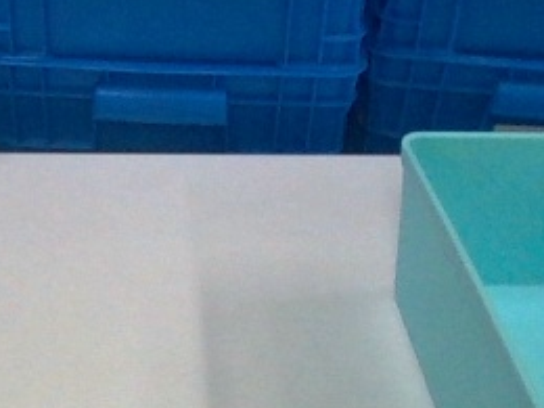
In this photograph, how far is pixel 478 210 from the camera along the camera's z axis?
0.49 m

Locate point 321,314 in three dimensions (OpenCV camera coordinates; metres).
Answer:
(0.026, 0.063, 0.490)

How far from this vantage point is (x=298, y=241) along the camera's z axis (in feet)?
1.80

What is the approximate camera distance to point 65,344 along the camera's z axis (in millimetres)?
453

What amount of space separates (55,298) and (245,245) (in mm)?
126

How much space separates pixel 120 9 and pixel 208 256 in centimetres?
21.2

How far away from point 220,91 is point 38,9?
0.15m

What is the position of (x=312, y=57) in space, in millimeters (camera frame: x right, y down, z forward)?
(30, -113, 655)

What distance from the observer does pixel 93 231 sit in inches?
21.34

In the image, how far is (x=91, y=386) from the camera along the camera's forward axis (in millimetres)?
428

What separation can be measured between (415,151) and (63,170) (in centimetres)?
26.1

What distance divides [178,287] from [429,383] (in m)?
0.15

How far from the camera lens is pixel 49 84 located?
0.65 metres

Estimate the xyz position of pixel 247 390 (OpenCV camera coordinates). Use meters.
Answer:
(-0.013, 0.094, 0.436)

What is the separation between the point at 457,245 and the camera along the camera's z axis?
378 millimetres

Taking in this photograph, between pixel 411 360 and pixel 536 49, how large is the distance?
341mm

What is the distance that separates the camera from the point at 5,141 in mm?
679

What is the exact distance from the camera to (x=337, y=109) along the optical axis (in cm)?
68.0
